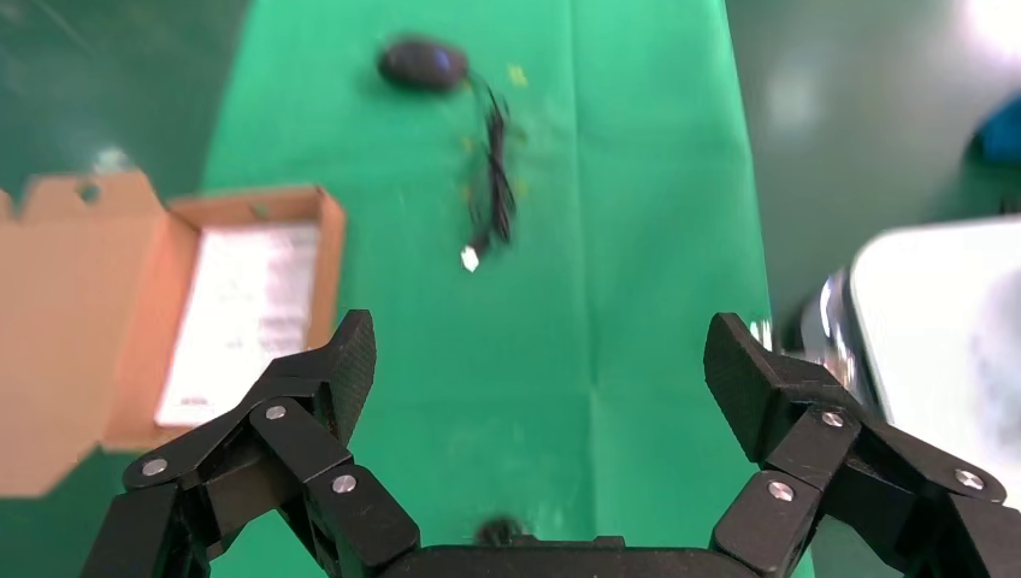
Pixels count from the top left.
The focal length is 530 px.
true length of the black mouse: 0.09 m
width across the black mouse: 0.05 m
